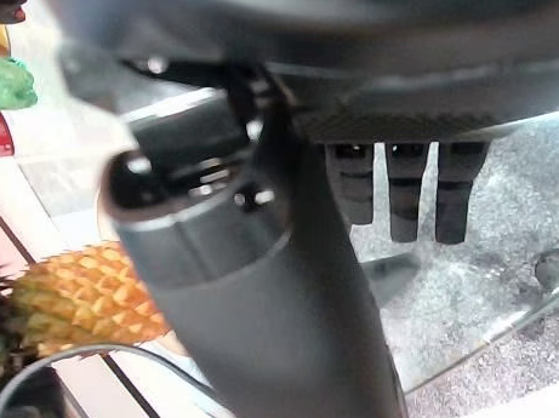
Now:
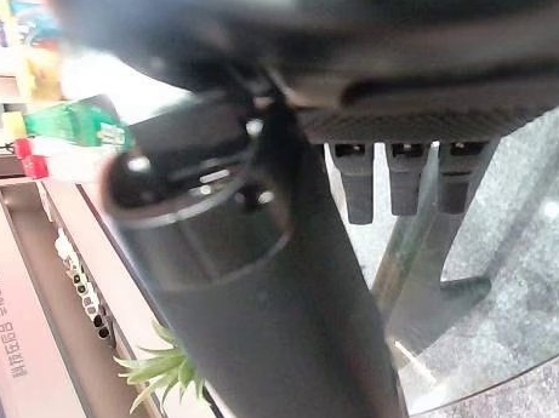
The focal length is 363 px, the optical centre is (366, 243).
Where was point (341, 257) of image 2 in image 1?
on the gripper
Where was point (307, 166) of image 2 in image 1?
on the gripper
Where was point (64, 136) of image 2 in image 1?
out of view
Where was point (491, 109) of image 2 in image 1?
on the gripper
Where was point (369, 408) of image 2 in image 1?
on the gripper
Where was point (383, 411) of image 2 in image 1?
on the gripper
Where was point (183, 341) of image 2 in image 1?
on the gripper
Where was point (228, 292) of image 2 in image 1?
on the gripper
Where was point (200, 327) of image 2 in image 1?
on the gripper
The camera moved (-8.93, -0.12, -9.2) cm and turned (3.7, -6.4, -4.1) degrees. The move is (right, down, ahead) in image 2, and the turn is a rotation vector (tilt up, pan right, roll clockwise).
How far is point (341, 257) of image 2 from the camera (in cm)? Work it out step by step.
Match in image 1: it moves with the camera, so can't triangulate
Estimated depth ~ 7.2 cm
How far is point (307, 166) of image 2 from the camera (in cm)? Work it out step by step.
Match in image 1: it moves with the camera, so can't triangulate
Estimated depth ~ 6.2 cm
